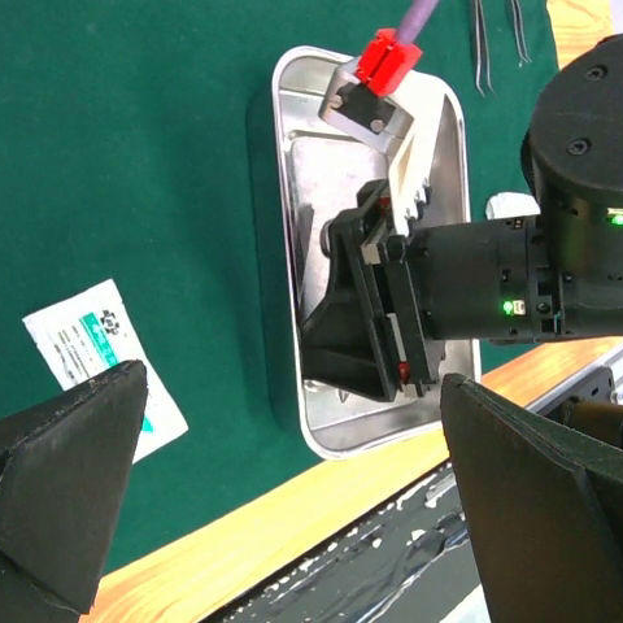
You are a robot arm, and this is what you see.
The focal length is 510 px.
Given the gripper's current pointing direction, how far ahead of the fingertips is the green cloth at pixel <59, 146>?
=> Depth-wise, along the approach, the green cloth at pixel <59, 146> lies in front of the fingers by 142 mm.
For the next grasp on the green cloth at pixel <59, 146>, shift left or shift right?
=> The lateral correction needed for the green cloth at pixel <59, 146> is to the left.
